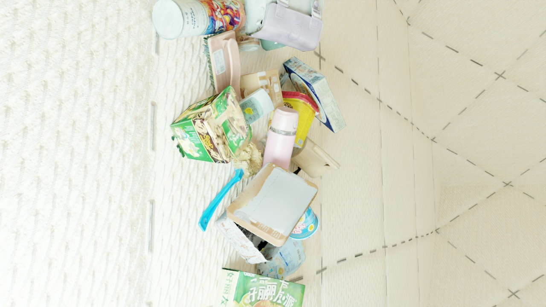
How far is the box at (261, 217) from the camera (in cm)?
82.2
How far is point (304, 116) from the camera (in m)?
0.973
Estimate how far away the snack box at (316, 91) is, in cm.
109.9
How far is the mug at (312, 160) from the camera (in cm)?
108.7
